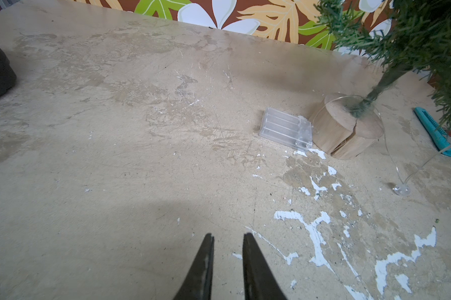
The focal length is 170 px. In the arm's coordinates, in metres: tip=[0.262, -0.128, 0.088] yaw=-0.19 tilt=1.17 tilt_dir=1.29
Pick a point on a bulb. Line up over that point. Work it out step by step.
Bulb: at (401, 188)
Going straight down, the gripper lands at: (211, 264)
Gap right in the image ≈ 0.283 m
Gap up in the image ≈ 0.097 m
Image right, in the arm's axes = (cos(yaw), sin(yaw)) = (cos(-0.19), sin(-0.19)) = (0.982, -0.189)
Image up, in the arm's axes = (-sin(yaw), cos(yaw)) = (0.189, 0.982)
Move = gap right × image right + gap up × image up = 0.283 × (0.982, -0.189) + 0.097 × (0.189, 0.982) = (0.296, 0.042) m
New position = tip + move = (0.262, -0.128) + (0.296, 0.042) = (0.558, -0.086) m
Distance to move = √(0.296² + 0.042²) = 0.299 m
Lined up already (within 0.02 m)? 0.299 ≥ 0.02, so no
